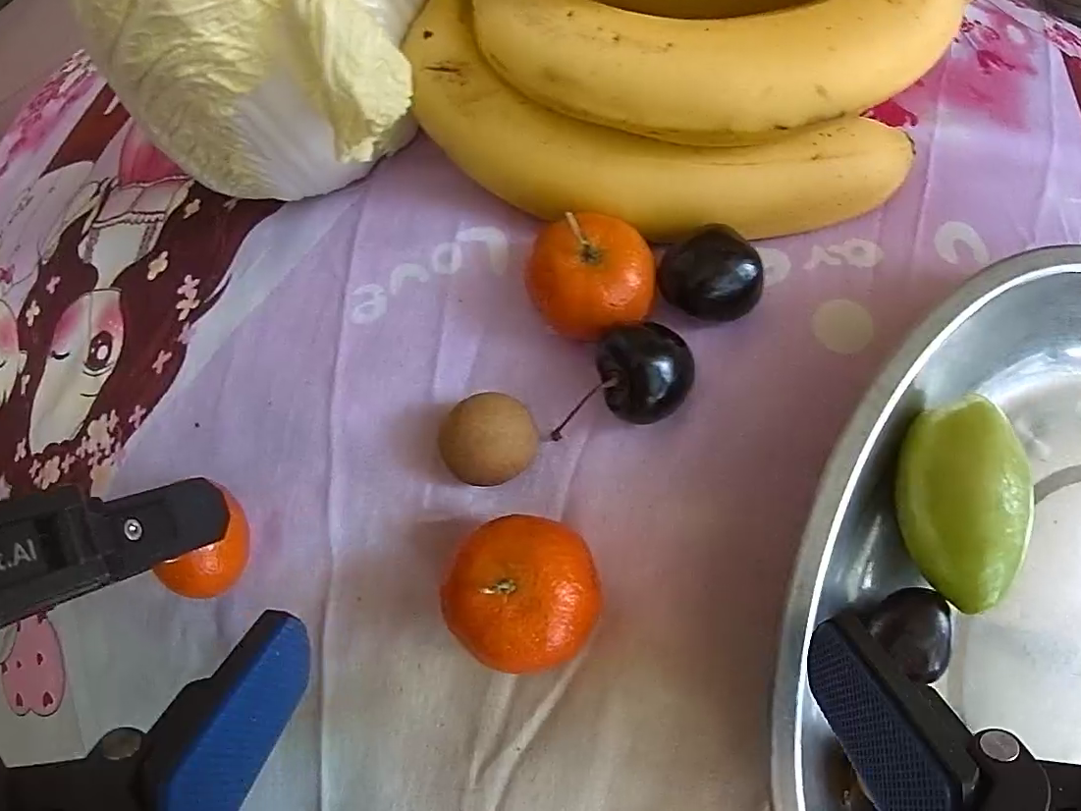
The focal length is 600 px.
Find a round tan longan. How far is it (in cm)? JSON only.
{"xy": [485, 435], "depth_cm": 15.6}
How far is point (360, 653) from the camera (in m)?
0.16
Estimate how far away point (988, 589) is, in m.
0.12
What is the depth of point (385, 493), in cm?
17.4
